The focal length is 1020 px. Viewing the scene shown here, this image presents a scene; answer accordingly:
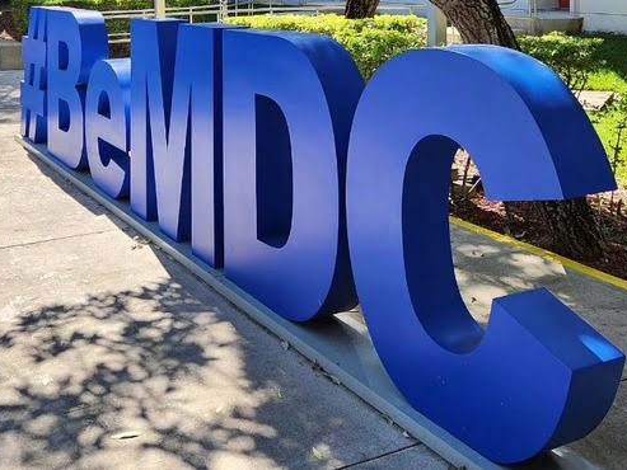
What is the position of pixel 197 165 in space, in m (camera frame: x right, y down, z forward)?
(-0.73, -0.43, 6.39)

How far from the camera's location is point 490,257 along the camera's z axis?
680 cm

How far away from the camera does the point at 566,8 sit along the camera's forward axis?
19775 mm

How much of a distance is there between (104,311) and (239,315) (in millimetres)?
786

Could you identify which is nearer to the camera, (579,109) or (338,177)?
(579,109)

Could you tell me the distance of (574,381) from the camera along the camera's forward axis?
3.58m

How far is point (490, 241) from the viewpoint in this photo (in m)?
7.17

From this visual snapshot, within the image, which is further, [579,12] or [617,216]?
[579,12]

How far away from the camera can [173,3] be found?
70.6 feet

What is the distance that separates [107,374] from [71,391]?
0.24 m

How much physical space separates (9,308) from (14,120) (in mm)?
7242

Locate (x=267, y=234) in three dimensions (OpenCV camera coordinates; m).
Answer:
(-0.26, 0.00, 5.82)

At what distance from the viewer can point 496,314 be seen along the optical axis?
3.94 meters

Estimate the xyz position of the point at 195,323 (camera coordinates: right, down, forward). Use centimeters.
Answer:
(-66, 49, 569)

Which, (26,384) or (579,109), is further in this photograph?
(26,384)

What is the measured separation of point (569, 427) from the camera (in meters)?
3.72

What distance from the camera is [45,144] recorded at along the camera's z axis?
10720 millimetres

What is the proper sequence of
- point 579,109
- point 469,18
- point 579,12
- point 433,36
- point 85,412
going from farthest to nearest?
point 579,12 > point 433,36 > point 469,18 > point 85,412 > point 579,109

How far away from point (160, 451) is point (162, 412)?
1.23ft

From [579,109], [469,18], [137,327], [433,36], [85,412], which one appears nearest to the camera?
[579,109]

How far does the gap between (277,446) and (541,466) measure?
3.52 feet

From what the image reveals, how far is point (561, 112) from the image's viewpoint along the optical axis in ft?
12.5

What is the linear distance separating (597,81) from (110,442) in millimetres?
10377
